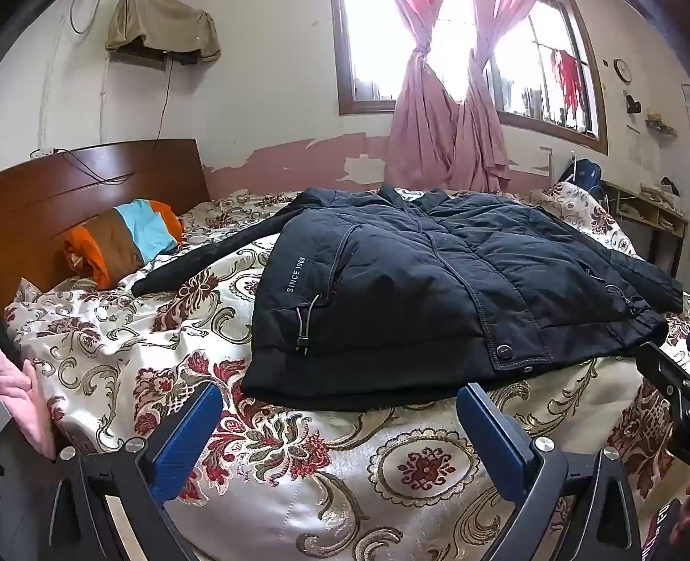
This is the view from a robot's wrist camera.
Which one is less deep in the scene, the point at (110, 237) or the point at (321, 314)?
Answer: the point at (321, 314)
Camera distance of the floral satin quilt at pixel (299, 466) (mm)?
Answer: about 169 mm
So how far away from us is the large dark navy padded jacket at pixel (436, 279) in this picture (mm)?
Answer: about 255 mm
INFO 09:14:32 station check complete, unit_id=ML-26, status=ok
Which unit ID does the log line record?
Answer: The log line records unit ID ML-26.
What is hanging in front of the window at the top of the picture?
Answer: A pair of pink curtains is hanging there.
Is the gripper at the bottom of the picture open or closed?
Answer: It is open.
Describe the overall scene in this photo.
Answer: A dark padded jacket is laid out on a bed with a shiny floral cover in a bright bedroom. Behind it are a window with pink curtains and a wall with peeling paint, and there is a wooden headboard on the left. Gripper jaws with blue pads reach in from the bottom of the view.
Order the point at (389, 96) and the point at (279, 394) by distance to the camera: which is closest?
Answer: the point at (279, 394)
